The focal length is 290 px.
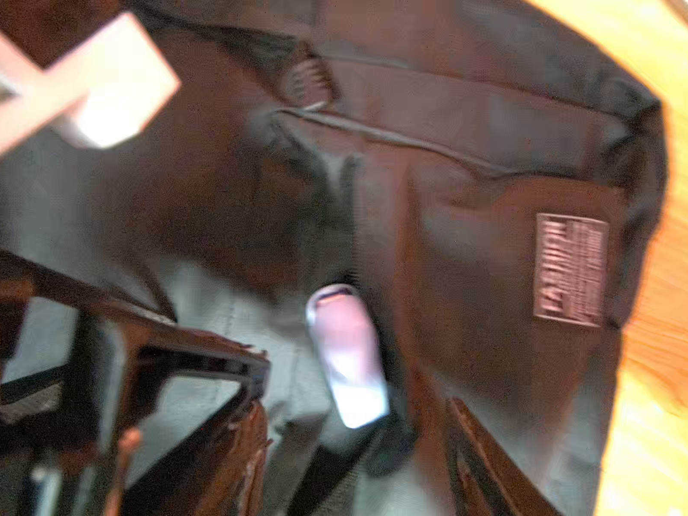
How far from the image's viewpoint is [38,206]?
156mm

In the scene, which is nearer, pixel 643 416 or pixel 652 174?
pixel 652 174

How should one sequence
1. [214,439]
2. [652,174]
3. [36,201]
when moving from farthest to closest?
[36,201], [652,174], [214,439]

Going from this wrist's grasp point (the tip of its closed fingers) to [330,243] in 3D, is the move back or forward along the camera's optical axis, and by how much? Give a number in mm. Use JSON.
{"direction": "forward", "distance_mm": 57}

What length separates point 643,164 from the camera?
0.420 ft

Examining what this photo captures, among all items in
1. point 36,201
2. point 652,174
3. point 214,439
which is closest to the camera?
point 214,439

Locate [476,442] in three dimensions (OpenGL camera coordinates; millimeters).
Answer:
(33, -43, -72)

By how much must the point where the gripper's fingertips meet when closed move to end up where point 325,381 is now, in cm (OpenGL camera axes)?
(-1.4, -1.3, -6.0)

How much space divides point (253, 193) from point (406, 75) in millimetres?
95

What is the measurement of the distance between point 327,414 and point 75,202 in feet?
0.542

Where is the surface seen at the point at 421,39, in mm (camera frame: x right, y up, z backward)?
(40, 105, -143)

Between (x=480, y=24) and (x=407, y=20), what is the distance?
0.124ft

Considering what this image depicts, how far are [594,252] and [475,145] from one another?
0.070m

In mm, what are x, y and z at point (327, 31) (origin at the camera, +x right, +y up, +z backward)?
(-8, 108, -144)

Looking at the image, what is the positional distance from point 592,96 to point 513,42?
0.047 m

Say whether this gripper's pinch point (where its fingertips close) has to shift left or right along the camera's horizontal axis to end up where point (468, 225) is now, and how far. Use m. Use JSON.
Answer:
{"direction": "right", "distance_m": 0.055}

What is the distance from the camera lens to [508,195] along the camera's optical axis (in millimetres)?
132

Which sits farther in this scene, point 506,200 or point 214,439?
point 506,200

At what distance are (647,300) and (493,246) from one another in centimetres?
12.4

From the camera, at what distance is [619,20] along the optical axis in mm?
170

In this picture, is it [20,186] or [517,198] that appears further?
[20,186]

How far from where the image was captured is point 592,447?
139 millimetres

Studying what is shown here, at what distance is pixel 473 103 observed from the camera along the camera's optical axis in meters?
0.139

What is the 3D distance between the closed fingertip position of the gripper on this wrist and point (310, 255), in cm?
7.9

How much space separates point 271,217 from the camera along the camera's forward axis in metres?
0.154

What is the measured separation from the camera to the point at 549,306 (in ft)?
0.412

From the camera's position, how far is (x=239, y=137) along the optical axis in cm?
14.7
